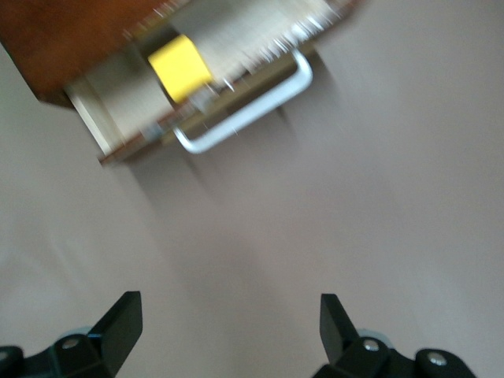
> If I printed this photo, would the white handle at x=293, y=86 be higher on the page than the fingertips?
Yes.
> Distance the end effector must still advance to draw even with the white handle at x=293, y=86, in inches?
To be level with the white handle at x=293, y=86, the gripper must still advance 7.7 in.
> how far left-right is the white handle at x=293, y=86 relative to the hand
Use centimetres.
The lateral move that lines the hand up with the white handle at x=293, y=86 is 5.7 cm to the right.
